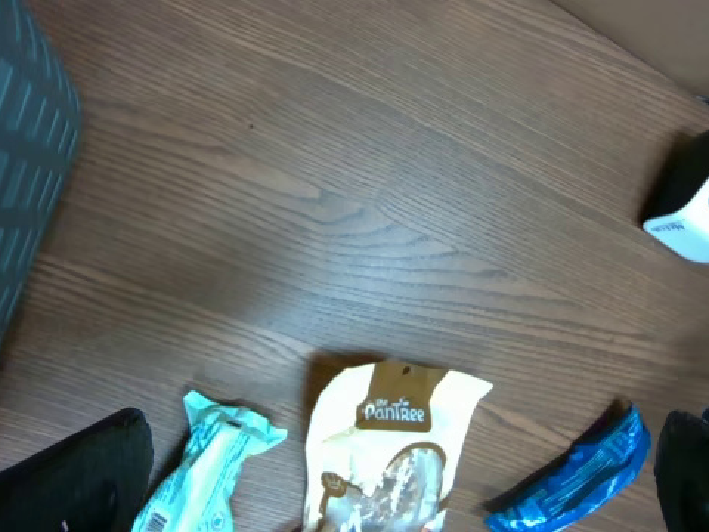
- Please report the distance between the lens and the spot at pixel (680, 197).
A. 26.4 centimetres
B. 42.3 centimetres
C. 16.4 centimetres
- B. 42.3 centimetres
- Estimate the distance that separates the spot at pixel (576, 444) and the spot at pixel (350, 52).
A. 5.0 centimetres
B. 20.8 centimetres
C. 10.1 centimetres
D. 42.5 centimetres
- D. 42.5 centimetres
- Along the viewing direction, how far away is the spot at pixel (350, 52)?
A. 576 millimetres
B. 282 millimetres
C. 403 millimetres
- C. 403 millimetres
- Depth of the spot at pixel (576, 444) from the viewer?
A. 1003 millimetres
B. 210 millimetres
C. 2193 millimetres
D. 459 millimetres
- D. 459 millimetres
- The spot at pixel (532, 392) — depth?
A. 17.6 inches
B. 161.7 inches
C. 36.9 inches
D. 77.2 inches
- A. 17.6 inches
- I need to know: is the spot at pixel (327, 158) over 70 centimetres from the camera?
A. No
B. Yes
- A. No
